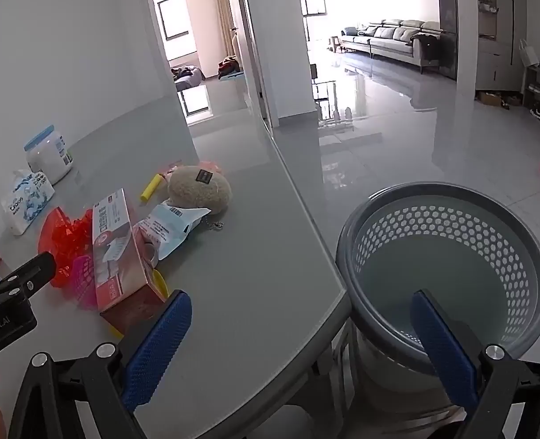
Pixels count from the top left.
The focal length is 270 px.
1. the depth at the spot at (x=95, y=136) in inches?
Maybe 37.0 in.
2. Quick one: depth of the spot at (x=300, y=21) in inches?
Its depth is about 72.9 in.
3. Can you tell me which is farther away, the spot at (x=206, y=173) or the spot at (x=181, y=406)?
The more distant is the spot at (x=206, y=173).
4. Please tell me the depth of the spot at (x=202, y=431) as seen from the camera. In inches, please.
Somewhere near 6.0 in.
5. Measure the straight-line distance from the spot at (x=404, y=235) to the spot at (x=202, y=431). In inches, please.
About 14.4 in, straight-line.
